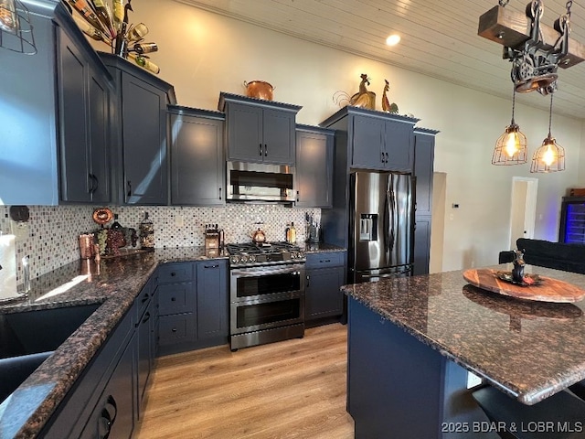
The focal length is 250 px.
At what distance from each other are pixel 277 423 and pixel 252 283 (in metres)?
1.19

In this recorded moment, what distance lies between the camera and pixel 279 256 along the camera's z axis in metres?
2.65

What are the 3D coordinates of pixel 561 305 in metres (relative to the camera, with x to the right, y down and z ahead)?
(1.37, 0.44, 1.27)

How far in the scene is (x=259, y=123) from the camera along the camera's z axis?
281 centimetres

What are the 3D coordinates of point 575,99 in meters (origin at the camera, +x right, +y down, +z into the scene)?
(5.85, -2.48, 5.15)

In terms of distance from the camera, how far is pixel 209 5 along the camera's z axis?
2873 mm

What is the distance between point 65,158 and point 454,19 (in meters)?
4.15

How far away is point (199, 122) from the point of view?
2.68 metres

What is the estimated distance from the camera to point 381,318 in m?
1.31

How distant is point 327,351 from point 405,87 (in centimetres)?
412

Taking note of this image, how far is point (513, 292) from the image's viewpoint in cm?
130

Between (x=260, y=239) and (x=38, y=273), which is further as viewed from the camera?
(x=260, y=239)

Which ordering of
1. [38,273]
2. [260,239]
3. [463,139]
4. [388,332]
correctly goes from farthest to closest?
[463,139], [260,239], [38,273], [388,332]

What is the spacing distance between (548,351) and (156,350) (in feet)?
8.88

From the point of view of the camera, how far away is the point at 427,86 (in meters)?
4.27

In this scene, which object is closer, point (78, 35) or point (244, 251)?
point (78, 35)

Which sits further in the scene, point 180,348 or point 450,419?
point 180,348

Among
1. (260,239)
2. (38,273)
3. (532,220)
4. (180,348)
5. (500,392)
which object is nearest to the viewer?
(500,392)

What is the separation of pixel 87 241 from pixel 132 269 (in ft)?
2.12

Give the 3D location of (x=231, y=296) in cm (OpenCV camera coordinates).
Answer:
(-61, 77, 250)

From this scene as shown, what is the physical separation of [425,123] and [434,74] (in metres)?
0.83

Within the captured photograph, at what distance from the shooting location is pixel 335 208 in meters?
3.27

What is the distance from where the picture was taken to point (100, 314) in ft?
3.64
